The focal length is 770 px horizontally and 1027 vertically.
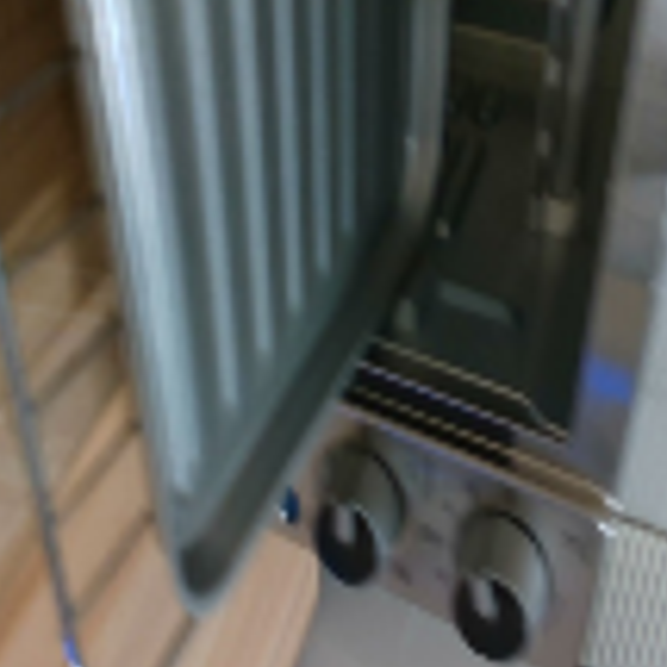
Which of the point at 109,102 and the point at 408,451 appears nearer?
the point at 109,102

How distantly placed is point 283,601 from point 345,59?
1.485 feet

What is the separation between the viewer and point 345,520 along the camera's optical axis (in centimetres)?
30.9

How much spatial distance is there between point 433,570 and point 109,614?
0.169m

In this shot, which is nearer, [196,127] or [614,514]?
[196,127]

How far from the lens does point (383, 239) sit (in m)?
0.337

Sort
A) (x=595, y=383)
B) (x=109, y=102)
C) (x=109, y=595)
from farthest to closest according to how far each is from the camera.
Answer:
(x=109, y=595)
(x=595, y=383)
(x=109, y=102)

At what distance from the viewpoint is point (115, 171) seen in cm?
16.4

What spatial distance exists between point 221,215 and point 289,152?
4.0 centimetres

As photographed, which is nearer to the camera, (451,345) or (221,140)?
(221,140)

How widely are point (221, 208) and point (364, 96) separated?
3.87 inches

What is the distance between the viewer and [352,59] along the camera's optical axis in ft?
0.911

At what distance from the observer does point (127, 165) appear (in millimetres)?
168

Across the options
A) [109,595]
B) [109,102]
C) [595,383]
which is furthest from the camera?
[109,595]

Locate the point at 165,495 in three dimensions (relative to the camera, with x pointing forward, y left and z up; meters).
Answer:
(0.204, 0.045, -0.032)

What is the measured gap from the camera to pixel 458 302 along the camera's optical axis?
1.106 ft

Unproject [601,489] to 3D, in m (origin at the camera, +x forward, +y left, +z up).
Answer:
(0.289, -0.099, -0.043)

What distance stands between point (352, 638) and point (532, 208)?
48.1 centimetres

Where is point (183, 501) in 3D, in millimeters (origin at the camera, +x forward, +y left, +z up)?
(225, 44, -37)

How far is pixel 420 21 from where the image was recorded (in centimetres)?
32.7

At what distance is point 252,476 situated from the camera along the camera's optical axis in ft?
0.837

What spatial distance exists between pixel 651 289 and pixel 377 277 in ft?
0.363

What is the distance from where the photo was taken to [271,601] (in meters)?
0.625
